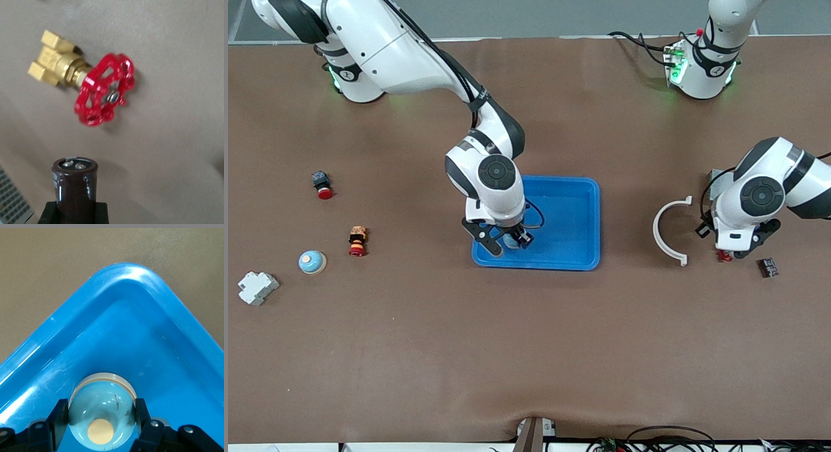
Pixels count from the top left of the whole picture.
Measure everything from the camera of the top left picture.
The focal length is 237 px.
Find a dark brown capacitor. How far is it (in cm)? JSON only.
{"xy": [74, 188], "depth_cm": 14.8}
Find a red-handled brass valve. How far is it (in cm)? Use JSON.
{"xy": [103, 89], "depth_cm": 13.9}
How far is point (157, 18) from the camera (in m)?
0.162
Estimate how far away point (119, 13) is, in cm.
16.9
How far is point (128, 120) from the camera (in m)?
0.183
